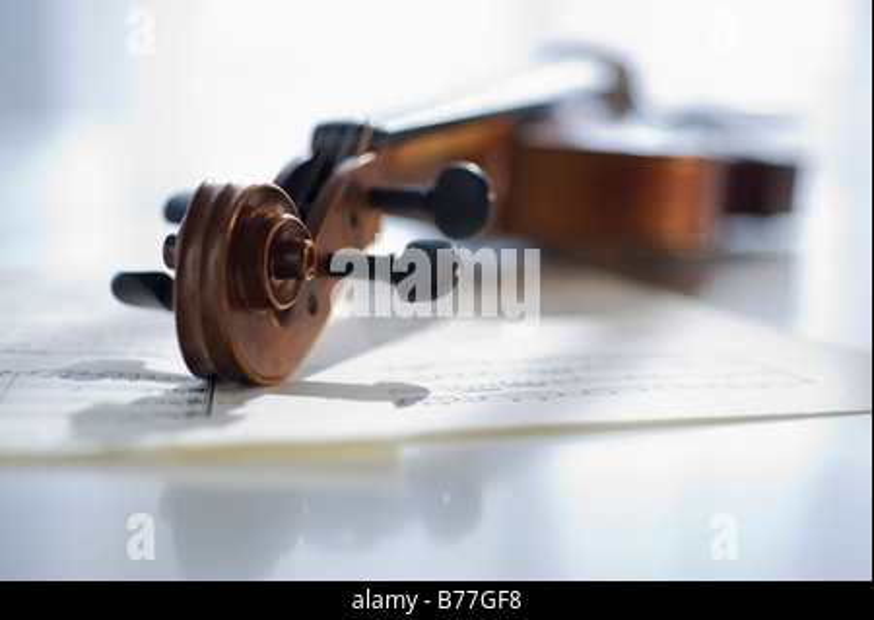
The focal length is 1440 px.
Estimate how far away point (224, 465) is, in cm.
40.6
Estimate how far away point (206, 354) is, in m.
0.433
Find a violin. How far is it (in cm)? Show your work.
Location: (439, 183)
Edge pixels: (113, 288), (789, 166)
Size in the image = √((789 - 113)² + (288 - 166)²) = 687 px
Actual size ≈ 24.9 cm
Depth = focal length · actual size / size in the image = 1440 · 24.9 / 687 = 52.2 cm
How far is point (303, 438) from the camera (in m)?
0.415
